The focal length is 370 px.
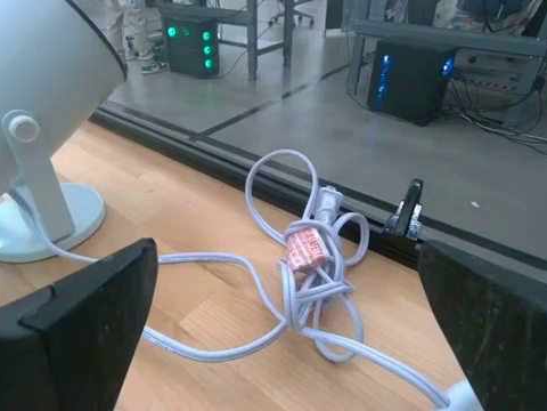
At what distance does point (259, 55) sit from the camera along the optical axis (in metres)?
3.621

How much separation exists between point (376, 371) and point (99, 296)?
189 mm

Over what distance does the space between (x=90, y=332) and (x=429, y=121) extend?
9.385 feet

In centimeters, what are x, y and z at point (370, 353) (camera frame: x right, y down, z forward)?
(5.0, 7.7, 19.5)

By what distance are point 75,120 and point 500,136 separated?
2.741 m

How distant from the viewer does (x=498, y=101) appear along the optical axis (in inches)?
114.14

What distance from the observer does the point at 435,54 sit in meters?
2.406

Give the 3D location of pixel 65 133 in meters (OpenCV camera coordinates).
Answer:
(-0.160, -0.056, 0.275)

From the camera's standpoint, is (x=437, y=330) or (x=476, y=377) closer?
(x=476, y=377)

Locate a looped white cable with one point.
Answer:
(304,274)

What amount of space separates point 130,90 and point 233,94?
90.5cm

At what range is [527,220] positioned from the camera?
5.712 feet

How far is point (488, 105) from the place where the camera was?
9.296 ft

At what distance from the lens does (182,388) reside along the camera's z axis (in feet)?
0.675

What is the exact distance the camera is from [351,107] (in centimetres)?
283.3

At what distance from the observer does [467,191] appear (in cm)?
193.6

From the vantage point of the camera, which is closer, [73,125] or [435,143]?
[73,125]

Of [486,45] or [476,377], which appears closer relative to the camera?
[476,377]
